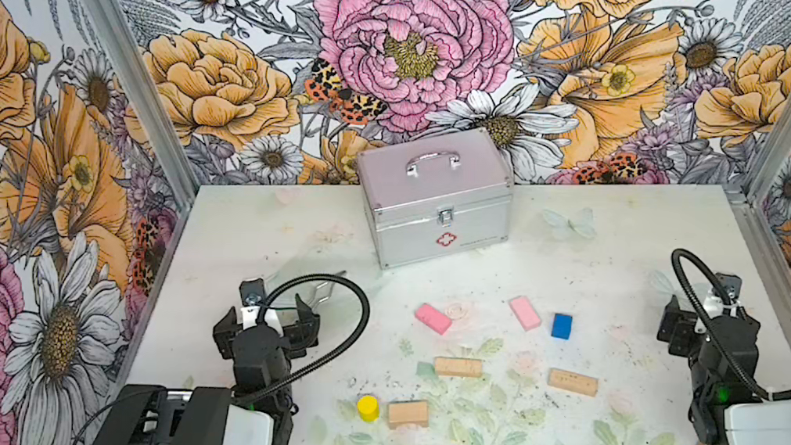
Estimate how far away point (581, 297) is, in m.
1.07
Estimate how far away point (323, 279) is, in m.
0.80
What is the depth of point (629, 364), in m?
0.99
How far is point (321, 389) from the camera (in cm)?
93.3
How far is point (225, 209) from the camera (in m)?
1.19
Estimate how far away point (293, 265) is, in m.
1.11
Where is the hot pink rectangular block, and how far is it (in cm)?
(429, 316), 103.1 cm
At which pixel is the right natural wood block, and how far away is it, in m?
(585, 384), 0.947 m
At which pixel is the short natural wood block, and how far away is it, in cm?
(412, 413), 90.2 cm
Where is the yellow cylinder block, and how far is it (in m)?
(368, 408), 0.905 m
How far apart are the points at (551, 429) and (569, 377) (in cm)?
8.9
